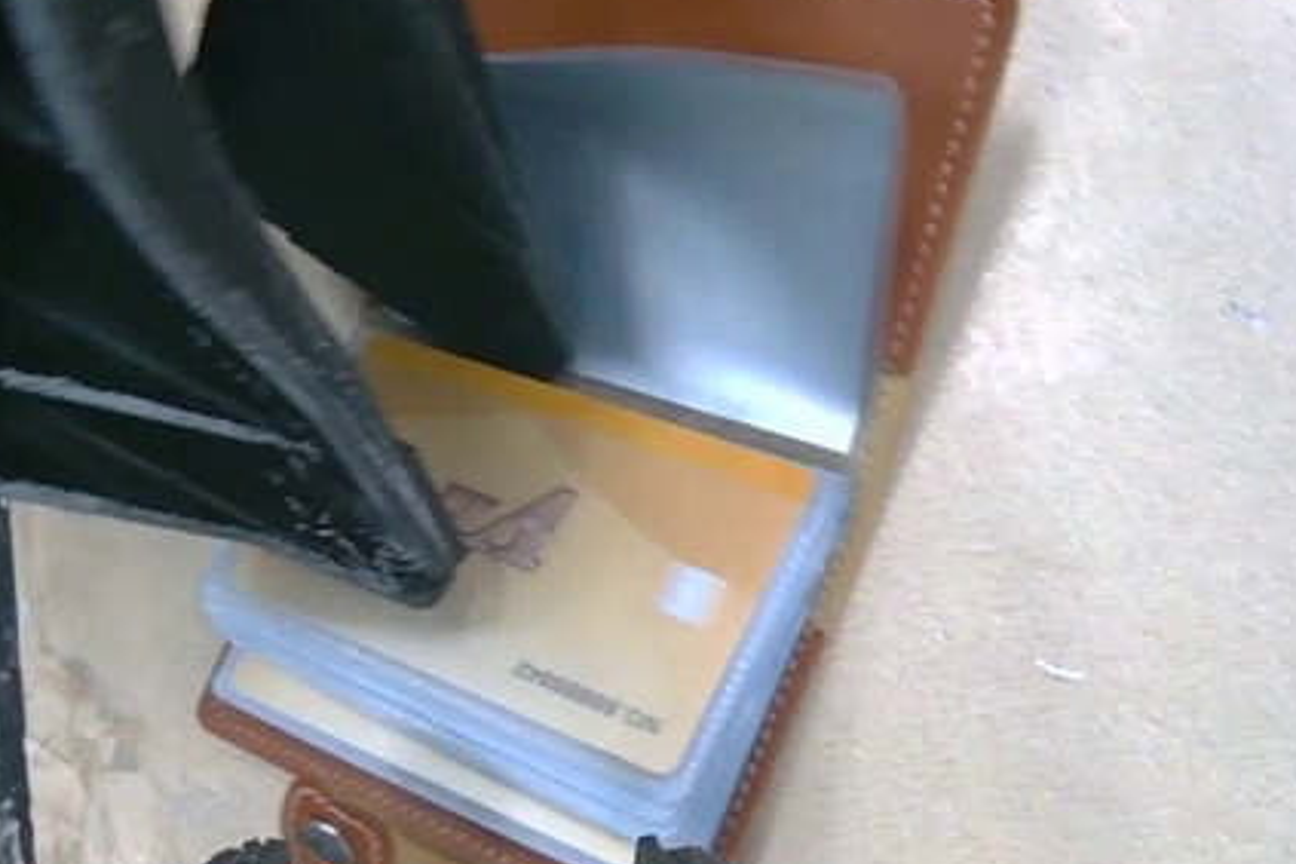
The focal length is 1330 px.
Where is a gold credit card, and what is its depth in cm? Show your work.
Location: (623, 513)
Edges: (458, 686), (585, 397)
Size in the image = √((585 − 458)² + (686 − 397)²) = 316 px
Actual size ≈ 5.2 cm
Distance = focal length × actual size / size in the image = 1330 × 5.2 / 316 = 21.9 cm
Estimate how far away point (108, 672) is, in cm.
27.7
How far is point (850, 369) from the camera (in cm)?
20.9
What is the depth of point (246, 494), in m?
0.193
